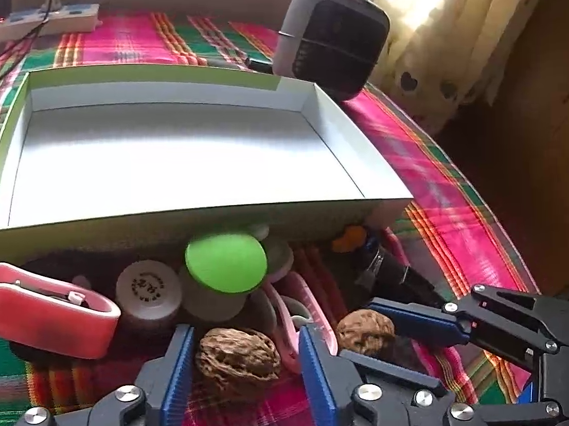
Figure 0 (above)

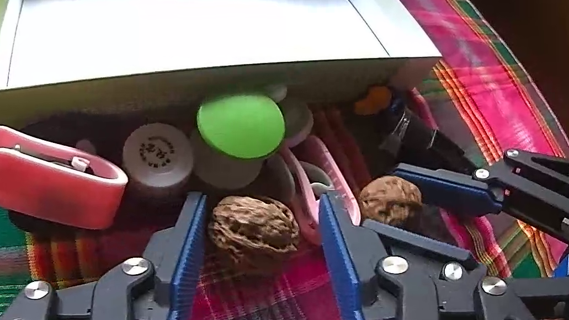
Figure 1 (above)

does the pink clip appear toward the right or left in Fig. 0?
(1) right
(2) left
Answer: 2
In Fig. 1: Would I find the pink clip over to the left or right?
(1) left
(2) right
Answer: 1
